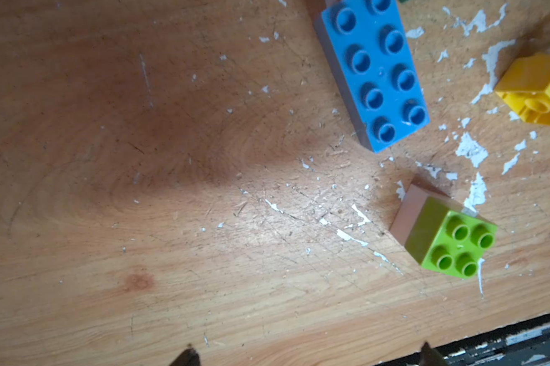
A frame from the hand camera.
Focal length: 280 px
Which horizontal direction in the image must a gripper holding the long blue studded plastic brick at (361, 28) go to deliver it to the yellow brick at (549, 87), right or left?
Right.

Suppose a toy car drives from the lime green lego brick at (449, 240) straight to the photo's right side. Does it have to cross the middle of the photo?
No.

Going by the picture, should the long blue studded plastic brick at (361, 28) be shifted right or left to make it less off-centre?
Left.

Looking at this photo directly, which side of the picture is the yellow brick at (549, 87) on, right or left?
Right.

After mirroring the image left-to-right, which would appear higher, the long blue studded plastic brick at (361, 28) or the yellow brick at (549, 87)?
The long blue studded plastic brick.

